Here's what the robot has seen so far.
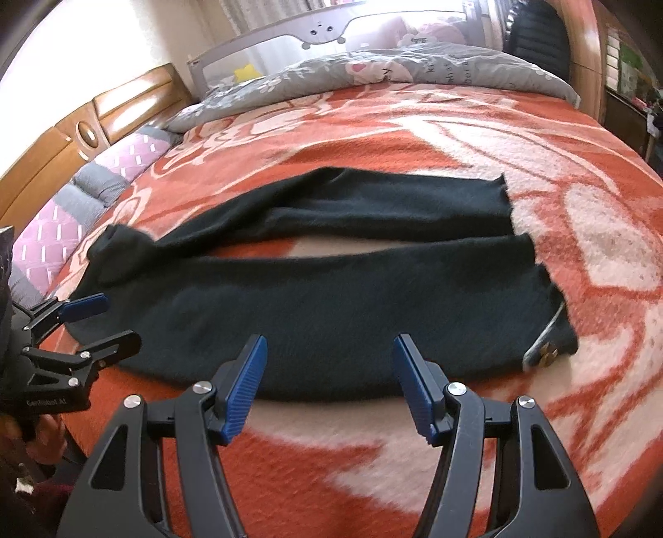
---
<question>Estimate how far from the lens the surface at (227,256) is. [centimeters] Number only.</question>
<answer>25.2</answer>
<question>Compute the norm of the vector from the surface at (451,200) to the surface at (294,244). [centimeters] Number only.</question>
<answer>15.0</answer>
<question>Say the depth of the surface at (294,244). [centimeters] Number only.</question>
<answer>23.8</answer>
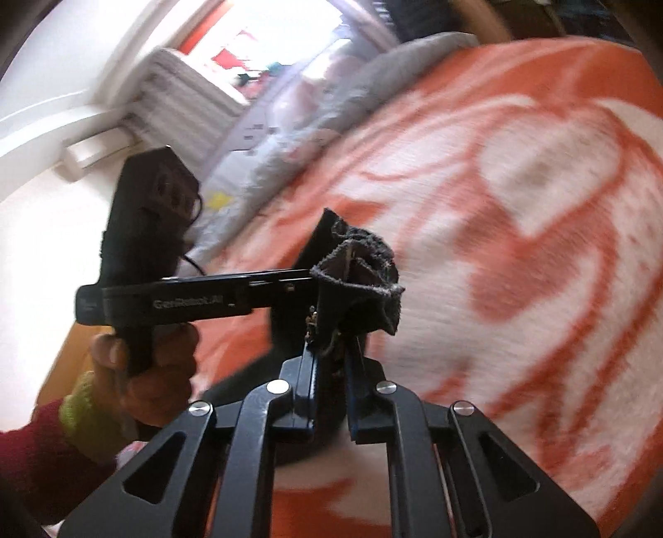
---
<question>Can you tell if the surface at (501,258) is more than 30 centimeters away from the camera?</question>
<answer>No</answer>
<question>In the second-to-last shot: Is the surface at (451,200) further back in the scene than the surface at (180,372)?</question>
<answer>Yes</answer>
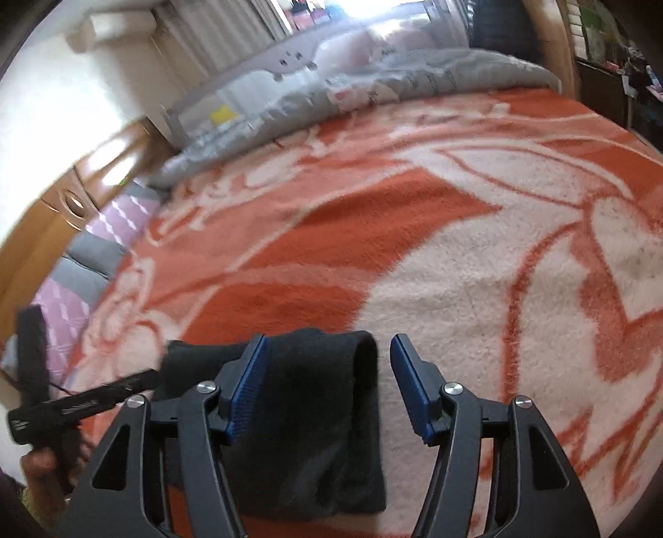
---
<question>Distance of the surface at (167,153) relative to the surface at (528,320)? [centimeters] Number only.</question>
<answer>197.4</answer>
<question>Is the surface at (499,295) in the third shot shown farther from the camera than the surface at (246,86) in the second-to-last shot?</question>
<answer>No</answer>
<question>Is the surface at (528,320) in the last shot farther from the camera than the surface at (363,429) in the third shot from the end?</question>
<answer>Yes</answer>
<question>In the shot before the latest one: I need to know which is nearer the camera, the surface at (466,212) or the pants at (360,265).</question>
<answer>pants at (360,265)</answer>
